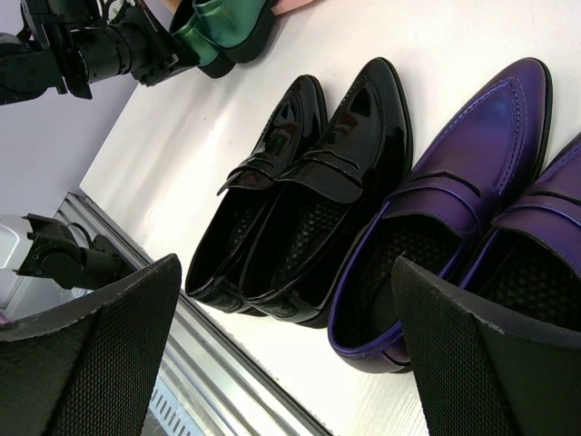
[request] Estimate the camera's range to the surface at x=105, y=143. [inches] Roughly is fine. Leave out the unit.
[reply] 30
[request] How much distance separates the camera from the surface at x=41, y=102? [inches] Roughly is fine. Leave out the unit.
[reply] 27
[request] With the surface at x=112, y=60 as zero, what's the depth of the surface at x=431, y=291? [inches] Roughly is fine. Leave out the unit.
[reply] -13
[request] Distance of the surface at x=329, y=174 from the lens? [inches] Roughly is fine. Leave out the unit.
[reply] 13
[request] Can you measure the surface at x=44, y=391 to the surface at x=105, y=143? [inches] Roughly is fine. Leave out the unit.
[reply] 32
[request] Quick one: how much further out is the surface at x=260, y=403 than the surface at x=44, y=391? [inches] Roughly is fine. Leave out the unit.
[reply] 12
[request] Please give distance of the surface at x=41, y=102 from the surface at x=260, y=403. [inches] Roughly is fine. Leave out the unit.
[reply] 27
